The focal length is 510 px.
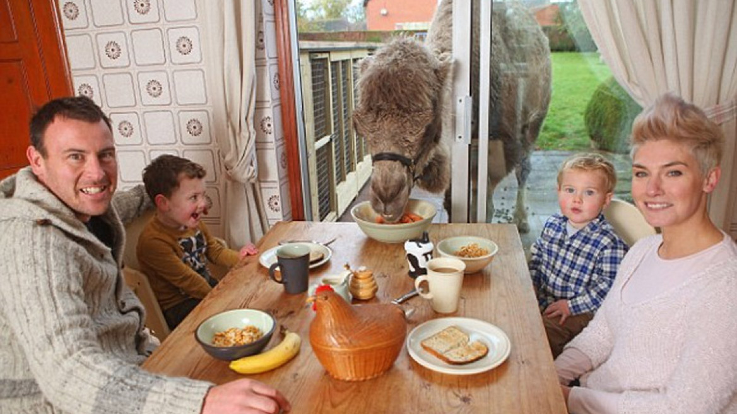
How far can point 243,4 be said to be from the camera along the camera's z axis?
2.49 metres

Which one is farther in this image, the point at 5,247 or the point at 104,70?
the point at 104,70

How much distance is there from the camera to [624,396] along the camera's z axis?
1.22 m

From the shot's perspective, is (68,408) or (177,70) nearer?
(68,408)

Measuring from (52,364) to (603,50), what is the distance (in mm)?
2413

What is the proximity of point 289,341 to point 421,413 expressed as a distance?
0.39m

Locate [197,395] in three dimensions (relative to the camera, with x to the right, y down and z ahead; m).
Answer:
(-0.35, 0.38, 1.04)

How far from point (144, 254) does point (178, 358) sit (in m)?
0.93

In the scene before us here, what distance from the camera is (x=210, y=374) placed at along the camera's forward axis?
120cm

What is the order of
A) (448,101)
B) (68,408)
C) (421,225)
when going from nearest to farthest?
(68,408) < (421,225) < (448,101)

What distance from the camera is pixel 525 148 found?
286 centimetres

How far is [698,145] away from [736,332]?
45 cm

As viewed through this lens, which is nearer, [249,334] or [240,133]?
[249,334]

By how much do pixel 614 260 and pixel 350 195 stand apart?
2.78 m

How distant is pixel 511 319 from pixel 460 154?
4.75ft

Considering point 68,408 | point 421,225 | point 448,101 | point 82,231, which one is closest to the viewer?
point 68,408

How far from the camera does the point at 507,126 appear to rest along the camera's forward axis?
9.08ft

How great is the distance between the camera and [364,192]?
4672mm

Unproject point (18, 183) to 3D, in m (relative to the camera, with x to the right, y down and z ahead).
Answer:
(-0.93, -0.06, 1.36)

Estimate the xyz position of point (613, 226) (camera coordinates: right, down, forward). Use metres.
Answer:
(1.03, 0.08, 2.14)

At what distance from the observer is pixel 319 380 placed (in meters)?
1.16

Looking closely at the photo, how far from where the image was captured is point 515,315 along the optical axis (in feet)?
4.65

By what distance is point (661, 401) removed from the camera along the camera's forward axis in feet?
3.74
